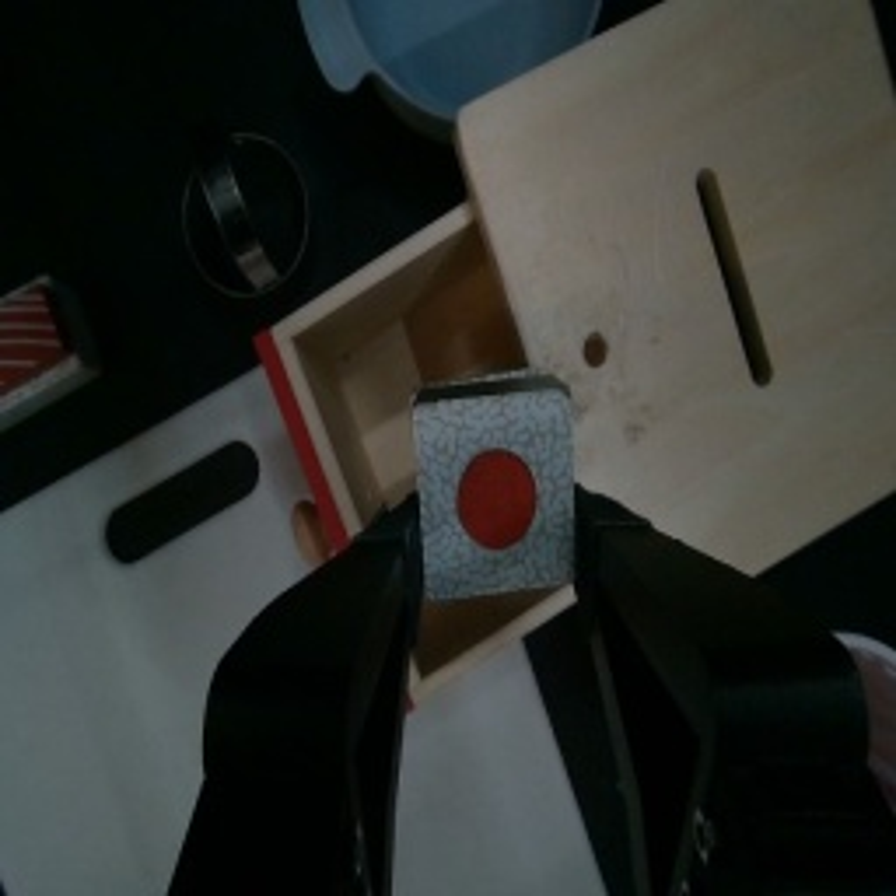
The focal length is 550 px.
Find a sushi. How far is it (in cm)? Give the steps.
Pixel: (491, 495)
Opposite edges: (416, 487), (570, 481)
Span in the image = √((570 − 416)² + (487 − 481)²) = 154 px
True span ≈ 3.7 cm
Distance from the camera = focal length × true span / span in the image = 550 × 3.7 / 154 = 13.2 cm
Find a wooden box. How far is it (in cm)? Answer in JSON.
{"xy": [666, 211], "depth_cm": 18.9}
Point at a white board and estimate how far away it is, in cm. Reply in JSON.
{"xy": [141, 684], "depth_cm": 28.2}
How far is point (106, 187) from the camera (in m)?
0.280
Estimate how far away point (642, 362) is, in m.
0.189
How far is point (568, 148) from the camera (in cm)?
18.6
